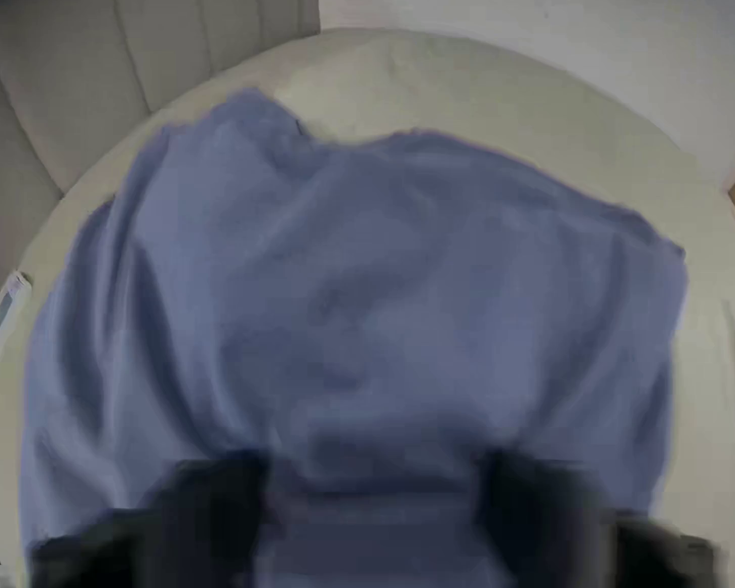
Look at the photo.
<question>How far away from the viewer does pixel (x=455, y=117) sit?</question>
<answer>Estimated at 19.2 cm.</answer>
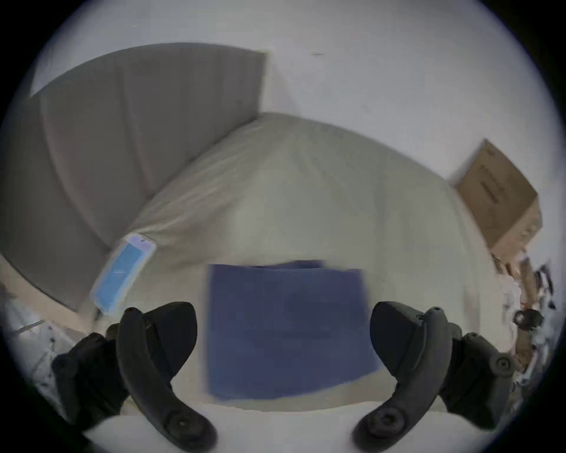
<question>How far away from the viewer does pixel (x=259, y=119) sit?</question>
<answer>Estimated at 65.4 cm.</answer>
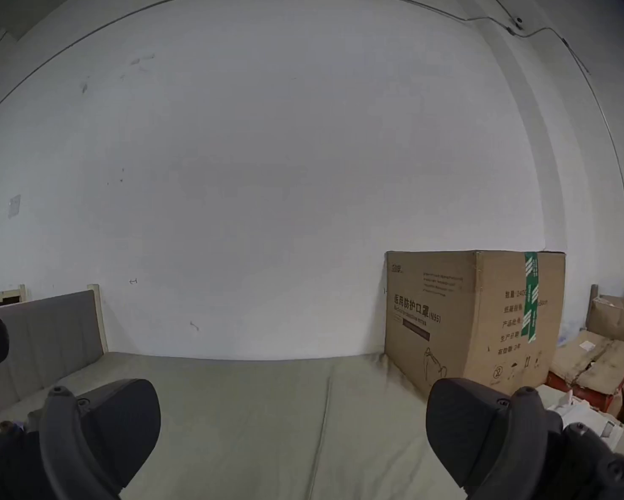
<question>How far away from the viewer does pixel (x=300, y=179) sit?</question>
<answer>Estimated at 108.3 cm.</answer>
